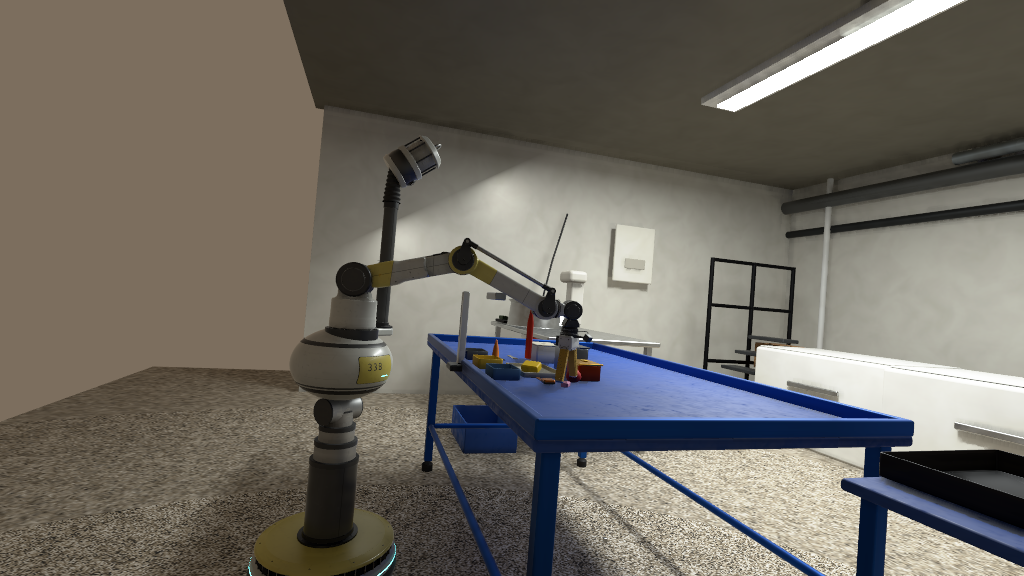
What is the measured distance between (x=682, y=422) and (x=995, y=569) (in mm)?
2483

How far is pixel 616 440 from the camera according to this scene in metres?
1.120

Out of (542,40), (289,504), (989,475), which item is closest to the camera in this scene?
(989,475)

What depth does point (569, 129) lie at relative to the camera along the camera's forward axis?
508.6cm

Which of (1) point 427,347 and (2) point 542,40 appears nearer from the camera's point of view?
(2) point 542,40

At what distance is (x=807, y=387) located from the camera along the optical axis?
4206mm

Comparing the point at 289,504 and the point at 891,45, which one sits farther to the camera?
the point at 891,45

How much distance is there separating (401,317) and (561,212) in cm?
225.7

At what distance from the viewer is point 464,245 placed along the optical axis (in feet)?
5.368

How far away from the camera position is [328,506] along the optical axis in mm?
1561

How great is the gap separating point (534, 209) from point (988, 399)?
412.7 cm

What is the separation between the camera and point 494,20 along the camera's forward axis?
319.7 centimetres

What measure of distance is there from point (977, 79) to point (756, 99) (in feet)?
4.825

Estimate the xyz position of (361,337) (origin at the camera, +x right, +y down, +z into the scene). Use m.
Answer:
(-0.500, 0.164, 1.569)

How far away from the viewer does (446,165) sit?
5311mm

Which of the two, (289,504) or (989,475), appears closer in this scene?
(989,475)

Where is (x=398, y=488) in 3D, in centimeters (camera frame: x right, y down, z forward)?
(-64.8, 114.5, 269.5)

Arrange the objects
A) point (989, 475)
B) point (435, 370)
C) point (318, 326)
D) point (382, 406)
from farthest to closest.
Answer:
point (318, 326) > point (382, 406) > point (435, 370) > point (989, 475)

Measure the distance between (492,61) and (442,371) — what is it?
3.205 metres

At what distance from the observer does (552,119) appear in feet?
15.898

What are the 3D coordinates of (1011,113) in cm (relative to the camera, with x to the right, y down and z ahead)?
(415.4, -145.1, 392.6)

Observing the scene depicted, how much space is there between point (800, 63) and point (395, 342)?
4334 mm

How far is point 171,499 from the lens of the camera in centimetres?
234.9
